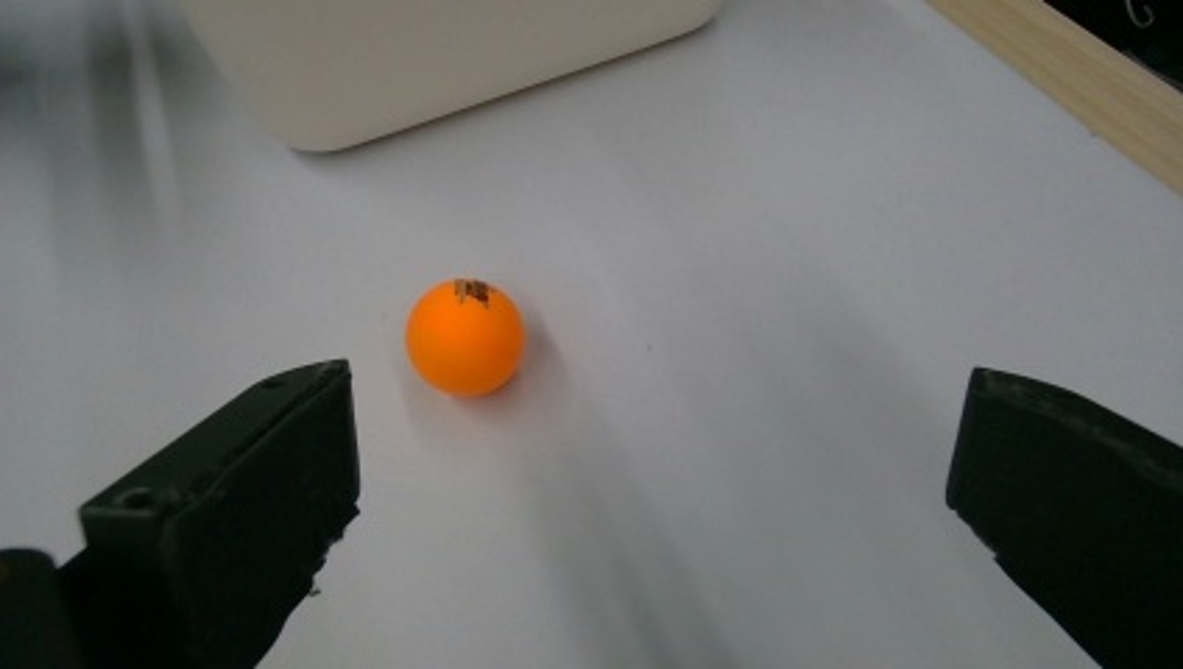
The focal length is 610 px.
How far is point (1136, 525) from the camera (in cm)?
6.2
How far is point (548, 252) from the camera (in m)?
0.253
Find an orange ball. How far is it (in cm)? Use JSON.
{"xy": [467, 327], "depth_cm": 19.3}
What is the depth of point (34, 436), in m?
0.215
